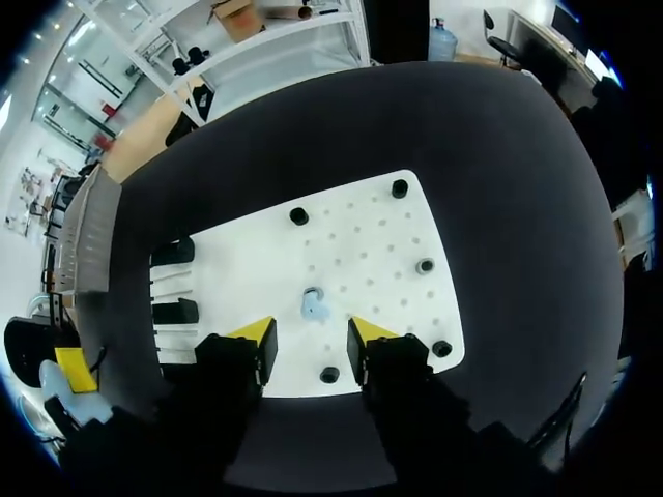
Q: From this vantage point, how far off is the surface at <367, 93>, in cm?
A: 20.4
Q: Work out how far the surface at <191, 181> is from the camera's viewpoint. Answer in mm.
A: 229
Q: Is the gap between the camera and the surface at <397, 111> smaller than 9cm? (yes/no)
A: no
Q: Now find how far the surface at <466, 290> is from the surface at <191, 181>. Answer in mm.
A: 304
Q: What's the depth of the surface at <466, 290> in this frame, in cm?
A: 13.4
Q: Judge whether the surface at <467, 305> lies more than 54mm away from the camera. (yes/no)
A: yes
